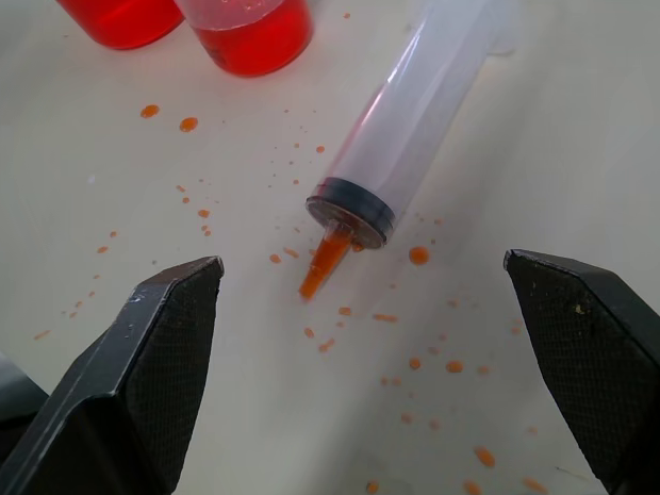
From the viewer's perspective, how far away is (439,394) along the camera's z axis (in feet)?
0.502

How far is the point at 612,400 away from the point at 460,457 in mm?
89

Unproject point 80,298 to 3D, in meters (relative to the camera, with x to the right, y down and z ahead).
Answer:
(-0.126, 0.026, 0.209)

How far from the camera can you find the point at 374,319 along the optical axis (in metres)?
0.170

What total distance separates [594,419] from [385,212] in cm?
11.6

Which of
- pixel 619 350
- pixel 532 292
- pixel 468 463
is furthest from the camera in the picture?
pixel 468 463

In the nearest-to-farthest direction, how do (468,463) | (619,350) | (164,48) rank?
(619,350), (468,463), (164,48)

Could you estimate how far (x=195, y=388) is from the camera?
0.078 metres

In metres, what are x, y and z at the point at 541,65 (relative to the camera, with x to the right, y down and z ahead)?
(0.101, -0.087, 0.199)

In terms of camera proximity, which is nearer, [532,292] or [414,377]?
[532,292]

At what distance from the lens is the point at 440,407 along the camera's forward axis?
151 millimetres

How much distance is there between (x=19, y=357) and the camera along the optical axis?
203mm

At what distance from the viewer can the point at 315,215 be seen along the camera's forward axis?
18.9 centimetres

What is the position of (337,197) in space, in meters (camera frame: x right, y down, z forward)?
(0.003, -0.021, 0.174)

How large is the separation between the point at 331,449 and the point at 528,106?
17.0 cm

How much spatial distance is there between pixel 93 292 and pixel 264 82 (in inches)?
5.80

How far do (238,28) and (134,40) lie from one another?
109 mm

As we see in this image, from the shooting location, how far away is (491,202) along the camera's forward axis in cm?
17.7

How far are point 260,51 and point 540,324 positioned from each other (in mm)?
210

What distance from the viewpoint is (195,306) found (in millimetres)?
83

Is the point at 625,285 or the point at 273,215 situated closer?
the point at 625,285

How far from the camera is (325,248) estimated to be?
183mm
